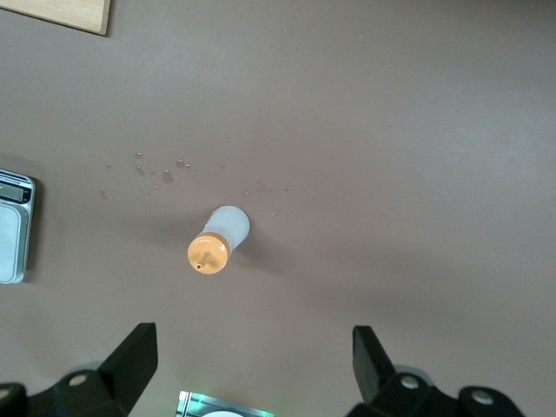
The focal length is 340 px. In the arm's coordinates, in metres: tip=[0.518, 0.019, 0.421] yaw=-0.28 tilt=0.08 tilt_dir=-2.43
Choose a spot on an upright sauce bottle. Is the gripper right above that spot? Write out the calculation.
Upright sauce bottle: pixel (217, 239)
Going straight down, the gripper lands at: (282, 199)
Offset right in the picture ≈ -0.080 m
Offset up in the picture ≈ -0.027 m
Picture right, in the arm's axes = (cos(yaw), sin(yaw)) = (cos(-0.28), sin(-0.28)) = (0.961, -0.276)
Picture up, in the arm's axes = (-sin(yaw), cos(yaw)) = (0.276, 0.961)
Move = offset right * picture right + offset up * picture up = -0.080 * (0.961, -0.276) + (-0.027) * (0.276, 0.961) = (-0.084, -0.004) m
Goal = tip + move = (0.518, 0.019) + (-0.084, -0.004) = (0.434, 0.015) m
Distance to move = sqrt((-0.084)^2 + (-0.004)^2) = 0.084 m
Lined up (within 0.02 m)? 0.084 >= 0.02, so no
